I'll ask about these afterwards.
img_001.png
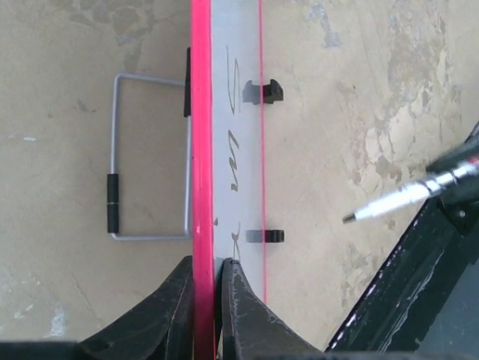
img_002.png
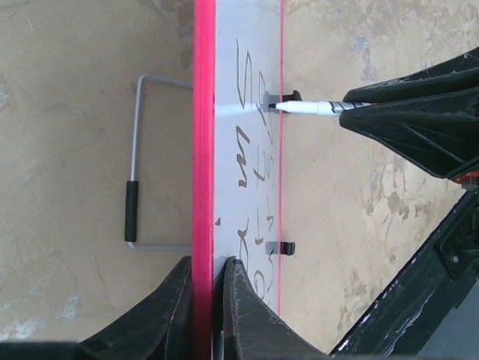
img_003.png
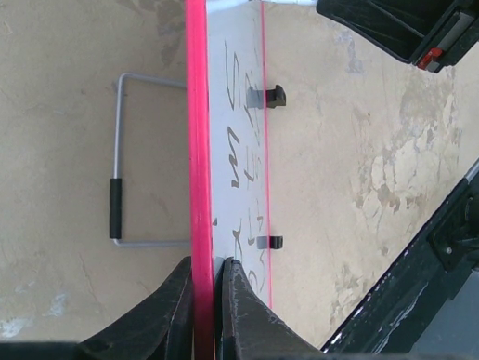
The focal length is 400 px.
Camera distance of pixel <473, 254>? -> About 24.0 inches.
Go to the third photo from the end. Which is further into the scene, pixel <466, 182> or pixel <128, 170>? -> Farther: pixel <128, 170>
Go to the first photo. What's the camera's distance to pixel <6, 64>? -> 13.1 inches from the camera.
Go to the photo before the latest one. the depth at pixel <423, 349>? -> About 21.7 inches.
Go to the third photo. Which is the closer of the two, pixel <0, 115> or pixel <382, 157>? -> The closer one is pixel <0, 115>.
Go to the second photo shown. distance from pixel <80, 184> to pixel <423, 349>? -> Estimated: 20.0 inches.
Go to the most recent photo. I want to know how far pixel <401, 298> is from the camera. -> It's about 21.2 inches away.
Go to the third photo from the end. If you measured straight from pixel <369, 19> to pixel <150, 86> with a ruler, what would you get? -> Looks like 12.1 inches.
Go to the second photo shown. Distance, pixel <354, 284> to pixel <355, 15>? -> Roughly 13.0 inches.
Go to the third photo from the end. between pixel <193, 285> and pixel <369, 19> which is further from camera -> That would be pixel <369, 19>.
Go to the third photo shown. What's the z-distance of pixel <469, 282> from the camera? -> Roughly 24.1 inches from the viewpoint.
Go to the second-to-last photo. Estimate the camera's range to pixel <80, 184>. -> It's about 12.9 inches away.
